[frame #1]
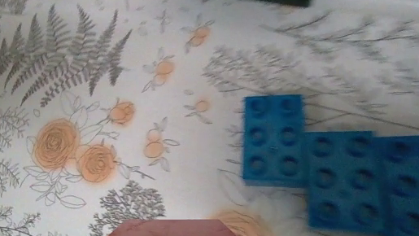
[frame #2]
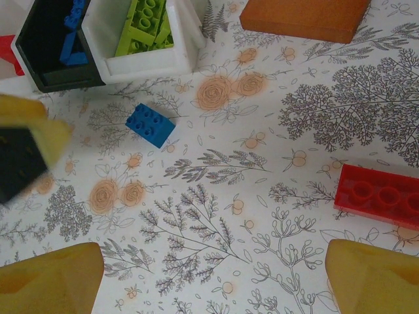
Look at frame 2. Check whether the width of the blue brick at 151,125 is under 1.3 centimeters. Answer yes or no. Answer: No
